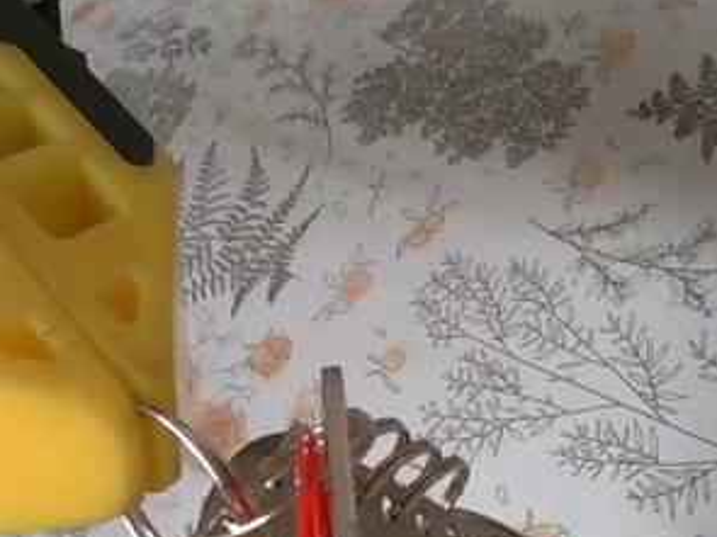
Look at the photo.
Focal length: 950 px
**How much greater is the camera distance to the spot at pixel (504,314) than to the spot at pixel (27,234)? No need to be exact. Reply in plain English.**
Depth difference is 23 centimetres.

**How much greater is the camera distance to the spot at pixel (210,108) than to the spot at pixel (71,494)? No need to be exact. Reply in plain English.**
Depth difference is 40 centimetres.

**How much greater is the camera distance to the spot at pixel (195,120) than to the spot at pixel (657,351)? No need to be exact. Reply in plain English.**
Depth difference is 21 centimetres.

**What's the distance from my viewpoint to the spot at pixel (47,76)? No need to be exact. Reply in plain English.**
It's roughly 12 centimetres from the lens.

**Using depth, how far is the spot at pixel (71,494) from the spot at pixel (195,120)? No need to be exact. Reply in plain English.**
That's roughly 42 centimetres.

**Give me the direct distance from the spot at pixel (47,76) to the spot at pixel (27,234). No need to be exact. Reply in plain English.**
About 3 centimetres, straight-line.

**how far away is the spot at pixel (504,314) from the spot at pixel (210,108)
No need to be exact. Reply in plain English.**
About 23 centimetres apart.

